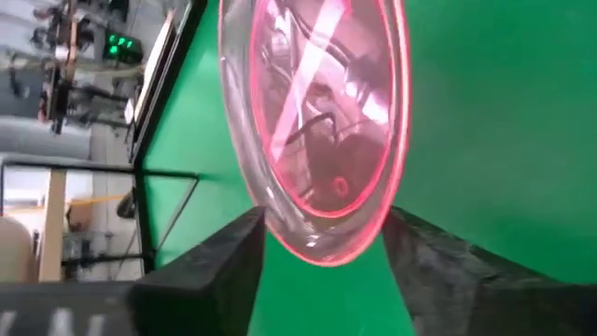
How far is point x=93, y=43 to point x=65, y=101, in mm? 819mm
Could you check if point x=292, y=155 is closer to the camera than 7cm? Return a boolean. false
